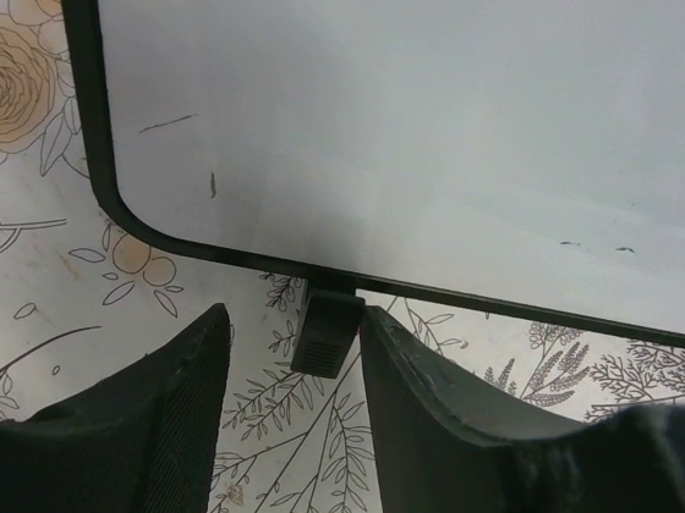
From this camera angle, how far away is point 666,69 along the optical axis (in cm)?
8.7

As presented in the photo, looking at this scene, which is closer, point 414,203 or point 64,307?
point 414,203

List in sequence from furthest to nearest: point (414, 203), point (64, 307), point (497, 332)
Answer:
point (497, 332) → point (64, 307) → point (414, 203)

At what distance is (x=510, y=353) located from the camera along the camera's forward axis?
0.572ft

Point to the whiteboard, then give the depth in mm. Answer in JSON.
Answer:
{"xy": [461, 112], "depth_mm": 95}

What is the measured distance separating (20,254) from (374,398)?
0.11m

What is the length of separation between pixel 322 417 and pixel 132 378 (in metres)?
0.09

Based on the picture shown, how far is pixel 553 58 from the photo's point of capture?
0.09 m

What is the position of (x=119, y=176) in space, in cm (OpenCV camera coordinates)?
(-4.8, -1.7, 11.0)

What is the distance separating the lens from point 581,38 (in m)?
0.08

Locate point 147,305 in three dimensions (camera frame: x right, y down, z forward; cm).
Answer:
(-5.9, 1.5, 15.4)

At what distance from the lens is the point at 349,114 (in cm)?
9.6

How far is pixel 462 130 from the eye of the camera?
9.8 centimetres

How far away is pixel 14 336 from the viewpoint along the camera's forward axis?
5.78 inches

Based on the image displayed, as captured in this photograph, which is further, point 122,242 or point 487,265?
point 122,242

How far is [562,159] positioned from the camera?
4.04 inches

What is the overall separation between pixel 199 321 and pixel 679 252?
11.0cm

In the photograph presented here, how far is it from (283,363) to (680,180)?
110mm
